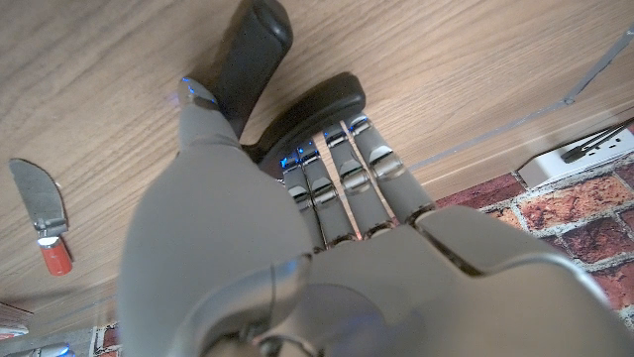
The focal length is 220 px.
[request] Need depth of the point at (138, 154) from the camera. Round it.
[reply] 13 centimetres
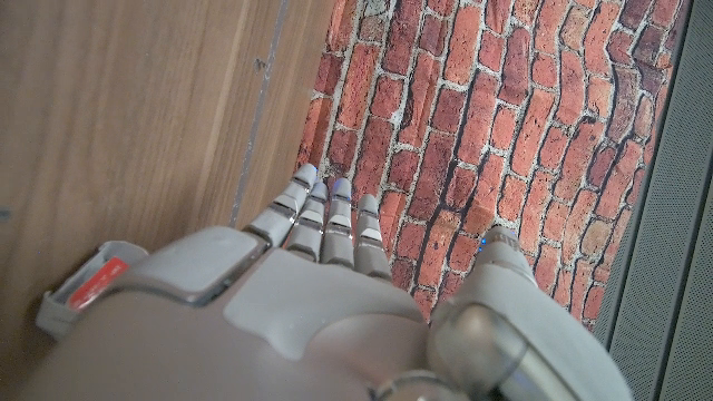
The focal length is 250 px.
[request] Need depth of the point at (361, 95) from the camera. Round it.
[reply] 55 centimetres
